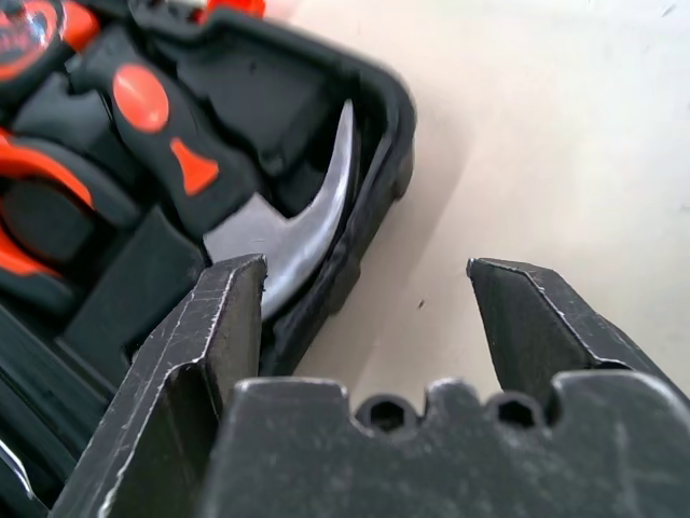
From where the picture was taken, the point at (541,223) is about 5.3 in away.
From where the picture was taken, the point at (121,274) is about 5.8 in away.
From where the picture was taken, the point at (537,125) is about 5.7 in away.
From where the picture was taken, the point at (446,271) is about 5.4 in away.
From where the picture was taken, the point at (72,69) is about 7.2 in away.
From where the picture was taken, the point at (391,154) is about 5.0 in away.
